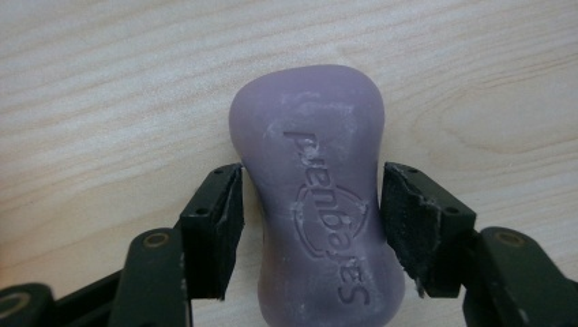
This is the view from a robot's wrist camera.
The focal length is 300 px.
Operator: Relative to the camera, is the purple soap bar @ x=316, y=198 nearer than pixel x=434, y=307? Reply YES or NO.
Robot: YES
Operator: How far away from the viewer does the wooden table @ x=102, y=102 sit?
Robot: approximately 4.5 inches
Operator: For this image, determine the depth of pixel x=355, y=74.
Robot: approximately 3.3 inches
